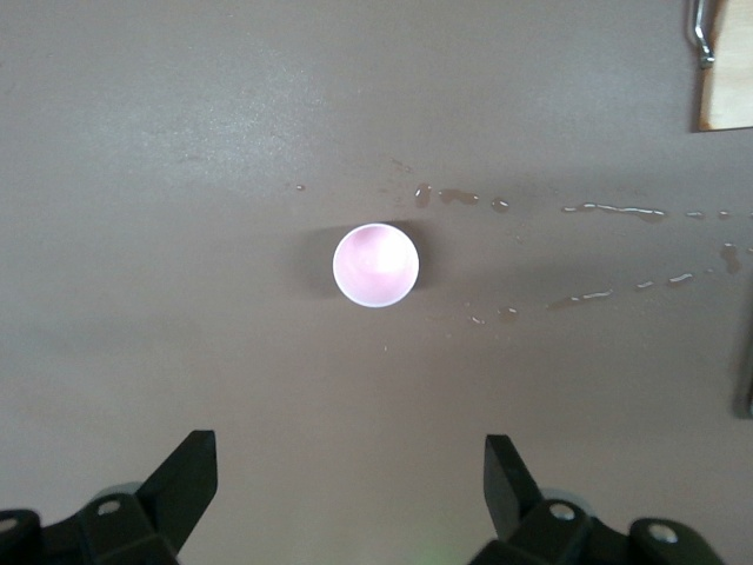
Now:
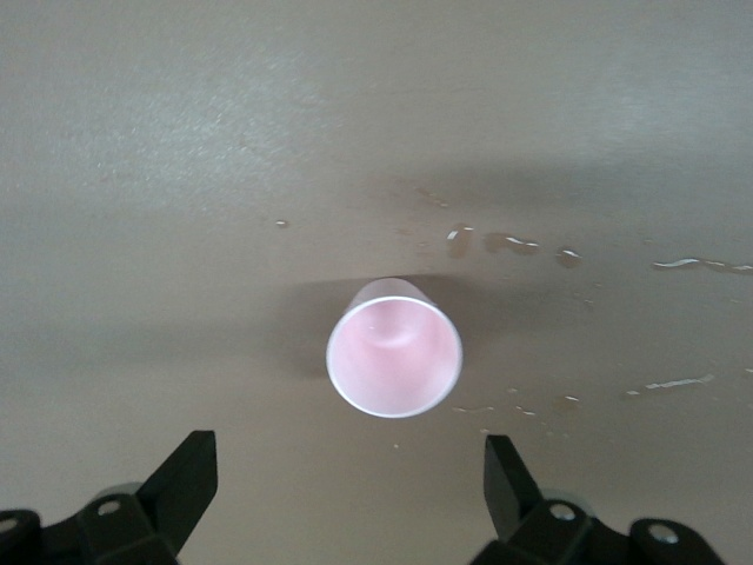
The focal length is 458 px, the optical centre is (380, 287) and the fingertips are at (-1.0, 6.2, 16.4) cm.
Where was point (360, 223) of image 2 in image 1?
[354, 185]
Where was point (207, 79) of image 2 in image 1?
[248, 91]
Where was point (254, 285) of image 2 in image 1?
[281, 231]
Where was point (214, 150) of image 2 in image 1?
[253, 138]
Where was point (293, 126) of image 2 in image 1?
[306, 120]
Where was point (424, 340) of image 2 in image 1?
[397, 261]
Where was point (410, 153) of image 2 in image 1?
[387, 136]
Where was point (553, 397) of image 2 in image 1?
[497, 309]
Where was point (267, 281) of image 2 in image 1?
[290, 228]
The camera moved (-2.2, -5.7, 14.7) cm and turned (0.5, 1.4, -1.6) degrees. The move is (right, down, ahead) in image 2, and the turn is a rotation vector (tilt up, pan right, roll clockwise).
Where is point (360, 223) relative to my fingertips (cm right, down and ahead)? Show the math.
Same point in image 1: (354, 185)
Lens distortion: small
Without the rotation = (354, 185) rotated by (-0.5, -1.4, 1.6) degrees = (346, 188)
Shift in y = 188 − 223 = -35 px
Pixels from centre = 188 − 287 = -99 px
Depth = (focal length × move down − pixels from centre × move ahead) ÷ shift = (458 × (-5.7) − (-99) × 14.7) ÷ (-35) = (-2610.6 − (-1455.3)) ÷ (-35) = -1155.3 ÷ (-35) = 33.0 cm
Right of the camera = (x − centre x) × depth ÷ focal length = (360 − 380) × 33.0 ÷ 458 = -1.4 cm
Down from the camera = (y − centre y) × depth ÷ focal length = (223 − 287) × 33.0 ÷ 458 = -4.6 cm
Offset = (right, down, depth) − fingertips = (-1.4, -4.6, 33.0) − (-1.0, 6.2, 16.4) = (-0.4, -10.8, 16.6) cm
Would the fingertips close on that exact spot? no
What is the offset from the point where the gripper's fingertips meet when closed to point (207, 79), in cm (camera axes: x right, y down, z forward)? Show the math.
Same point in image 1: (248, 91)
Lens distortion: small
Without the rotation = (248, 91) rotated by (-0.5, -1.4, 1.6) degrees = (242, 91)
Shift in x = 242 − 207 = 35 px
Pixels from centre = 242 − 380 = -138 px
Depth = (focal length × move right − pixels from centre × move ahead) ÷ shift = (458 × (-2.2) − (-138) × 14.7) ÷ 35 = (-1007.6 − (-2028.6)) ÷ 35 = 1021 ÷ 35 = 29.2 cm
Right of the camera ≈ -11.1 cm
Down from the camera ≈ -13.4 cm
Offset = (right, down, depth) − fingertips = (-11.1, -13.4, 29.2) − (-1.0, 6.2, 16.4) = (-10.1, -19.6, 12.8) cm
Would the fingertips close on that exact spot? no
